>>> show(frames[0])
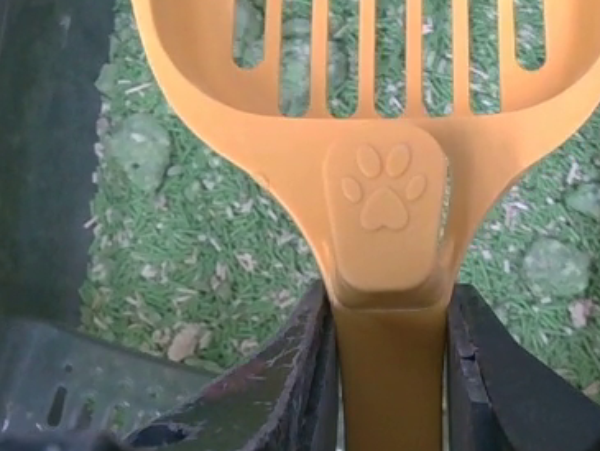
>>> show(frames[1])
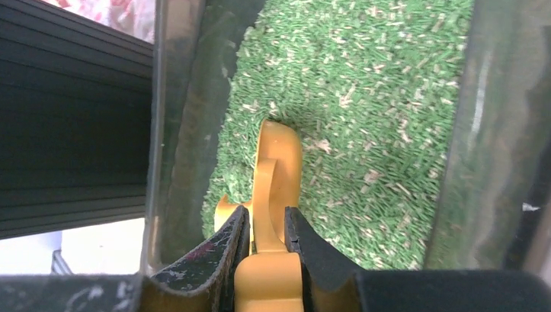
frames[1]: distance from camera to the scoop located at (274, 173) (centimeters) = 19.0
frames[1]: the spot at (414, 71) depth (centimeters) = 19.2
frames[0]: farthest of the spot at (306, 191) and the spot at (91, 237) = spot at (91, 237)
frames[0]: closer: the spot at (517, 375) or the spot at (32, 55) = spot at (517, 375)
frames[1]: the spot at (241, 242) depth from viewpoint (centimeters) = 9.9
